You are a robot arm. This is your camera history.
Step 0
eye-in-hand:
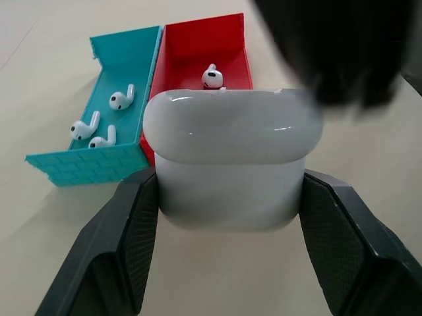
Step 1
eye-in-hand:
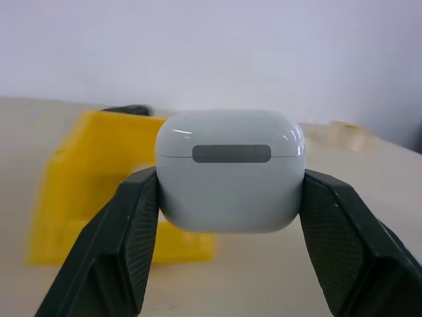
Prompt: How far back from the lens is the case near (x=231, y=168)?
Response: 86 millimetres

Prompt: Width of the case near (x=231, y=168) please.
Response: 50 millimetres

